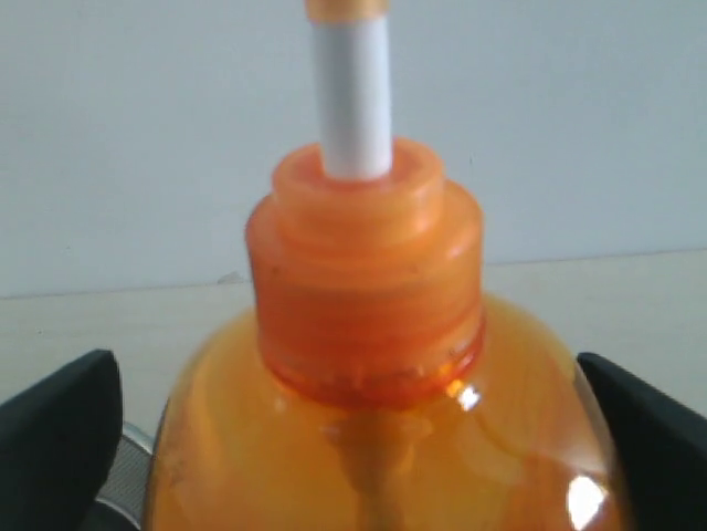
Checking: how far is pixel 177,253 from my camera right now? 18.7 in
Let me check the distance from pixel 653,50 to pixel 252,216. 12.7 in
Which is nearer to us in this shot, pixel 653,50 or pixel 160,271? pixel 653,50
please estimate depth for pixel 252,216 17.9 in
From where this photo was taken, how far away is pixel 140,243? 18.4 in
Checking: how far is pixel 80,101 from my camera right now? 15.9 in
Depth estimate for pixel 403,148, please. 16.7 in
